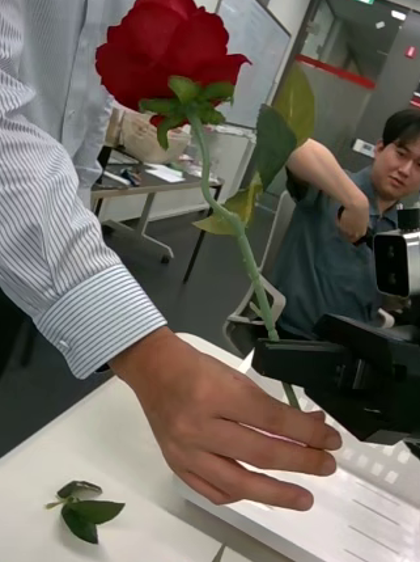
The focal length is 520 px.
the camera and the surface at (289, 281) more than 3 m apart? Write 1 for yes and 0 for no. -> 0
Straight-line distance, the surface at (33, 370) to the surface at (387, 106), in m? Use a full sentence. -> The distance from the surface at (33, 370) to the surface at (387, 106) is 4.87 m.
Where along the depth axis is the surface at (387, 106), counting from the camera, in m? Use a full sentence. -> The camera sees the surface at (387, 106) at a depth of 5.52 m.
